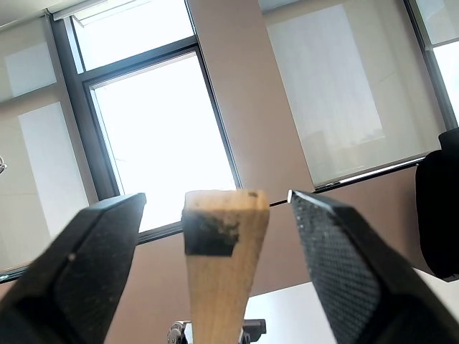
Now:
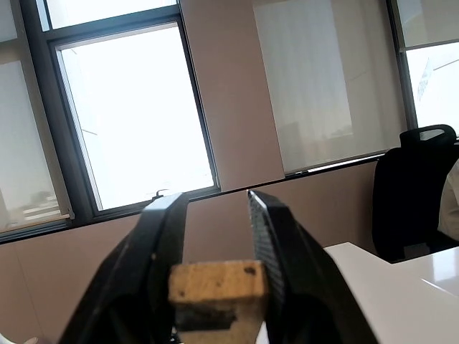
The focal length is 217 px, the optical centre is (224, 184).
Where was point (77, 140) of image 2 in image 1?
[111, 169]
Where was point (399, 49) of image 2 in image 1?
[425, 47]
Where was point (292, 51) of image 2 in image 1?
[309, 62]
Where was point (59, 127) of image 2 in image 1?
[95, 158]
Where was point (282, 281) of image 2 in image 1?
on the gripper
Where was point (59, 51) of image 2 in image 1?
[92, 90]
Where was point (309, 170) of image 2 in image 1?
[341, 181]
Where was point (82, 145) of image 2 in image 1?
[116, 173]
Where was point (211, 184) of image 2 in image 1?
hidden
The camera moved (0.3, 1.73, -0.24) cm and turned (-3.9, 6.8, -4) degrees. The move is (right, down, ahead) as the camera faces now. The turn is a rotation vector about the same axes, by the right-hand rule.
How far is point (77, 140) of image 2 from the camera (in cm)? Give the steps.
In image 1: (111, 169)
Lens distortion: small
Without the rotation = (111, 169) rotated by (3.9, -6.8, 4) degrees = (77, 143)
Parallax in y = 143 - 140 = 3 px, too small to triangulate
Depth ~ 146.4 cm
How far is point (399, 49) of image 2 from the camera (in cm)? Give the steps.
In image 1: (425, 47)
Lens distortion: small
Without the rotation = (425, 47) rotated by (3.9, -6.8, 4) degrees = (397, 53)
Parallax in y = 53 - 49 = 4 px, too small to triangulate
Depth ~ 157.4 cm
